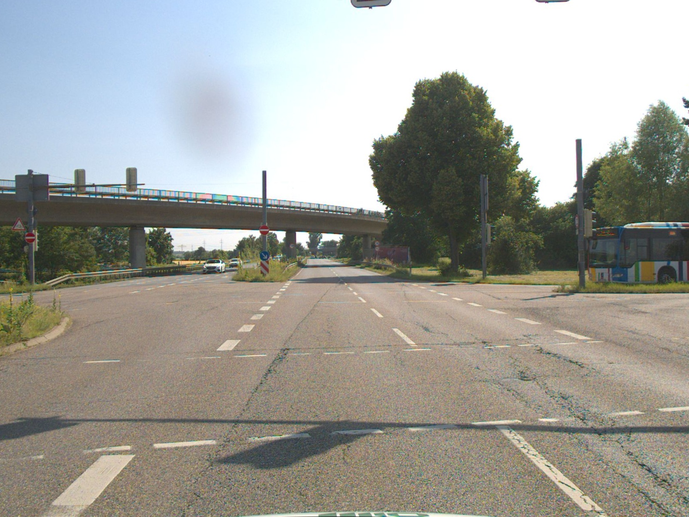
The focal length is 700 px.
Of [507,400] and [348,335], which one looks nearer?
[507,400]

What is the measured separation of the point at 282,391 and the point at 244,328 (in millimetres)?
7042

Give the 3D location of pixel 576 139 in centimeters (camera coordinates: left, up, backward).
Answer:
(-1029, 501, -3091)

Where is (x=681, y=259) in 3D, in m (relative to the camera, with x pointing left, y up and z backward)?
(-16.31, -0.04, -33.87)

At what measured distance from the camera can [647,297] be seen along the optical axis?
82.8ft

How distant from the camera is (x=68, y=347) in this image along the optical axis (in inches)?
454

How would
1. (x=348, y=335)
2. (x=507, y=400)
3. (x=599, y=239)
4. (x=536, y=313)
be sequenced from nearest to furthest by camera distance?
(x=507, y=400) < (x=348, y=335) < (x=536, y=313) < (x=599, y=239)

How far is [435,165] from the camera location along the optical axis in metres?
51.1

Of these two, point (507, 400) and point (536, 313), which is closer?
point (507, 400)

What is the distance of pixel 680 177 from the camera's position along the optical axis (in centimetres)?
4585

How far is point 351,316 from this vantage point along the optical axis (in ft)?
59.5

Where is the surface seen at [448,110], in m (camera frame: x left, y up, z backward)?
(-7.66, 10.38, -51.12)

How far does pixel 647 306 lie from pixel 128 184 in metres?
30.1

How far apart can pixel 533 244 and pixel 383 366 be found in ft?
232

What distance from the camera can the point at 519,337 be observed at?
13131mm

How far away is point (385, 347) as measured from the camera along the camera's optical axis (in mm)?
11773

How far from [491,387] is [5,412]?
17.3 feet

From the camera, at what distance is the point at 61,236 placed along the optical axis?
77.7 meters

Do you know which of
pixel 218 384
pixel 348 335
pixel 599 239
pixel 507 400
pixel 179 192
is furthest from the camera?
pixel 179 192

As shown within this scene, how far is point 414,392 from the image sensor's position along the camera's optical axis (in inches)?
308

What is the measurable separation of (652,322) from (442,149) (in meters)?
36.5

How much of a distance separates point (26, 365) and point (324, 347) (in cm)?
462

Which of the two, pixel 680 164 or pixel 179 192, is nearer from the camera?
pixel 680 164
